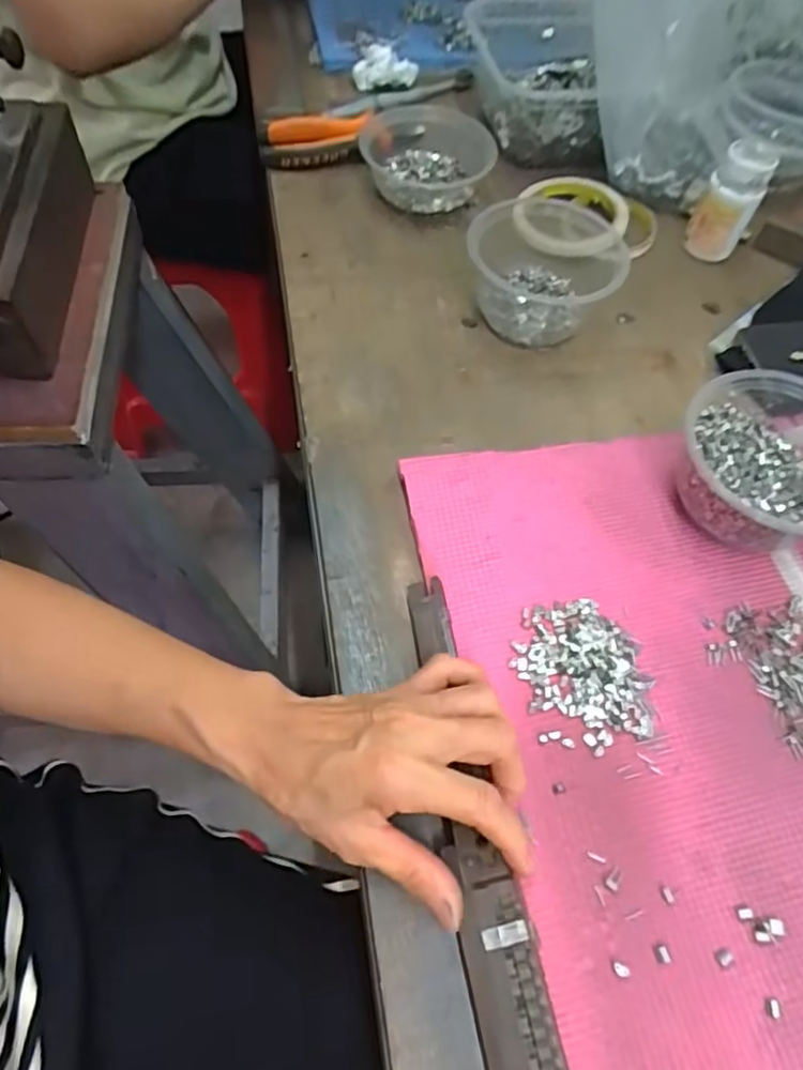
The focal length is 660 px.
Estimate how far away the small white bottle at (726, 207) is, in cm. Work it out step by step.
Endpoints: (760, 140), (700, 260)
Physical size ≈ 10.9 cm
Size in pixels = √((760 - 700)² + (260 - 140)²) = 134 px
Depth = focal length · physical size / size in pixels = 660 · 10.9 / 134 = 53.7 cm
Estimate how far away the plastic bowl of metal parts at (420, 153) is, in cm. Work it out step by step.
Endpoints: (360, 154), (497, 154)
Physical size ≈ 12.0 cm
Size in pixels = 497 - 360 = 137 px
Depth = focal length · physical size / size in pixels = 660 · 12.0 / 137 = 57.8 cm
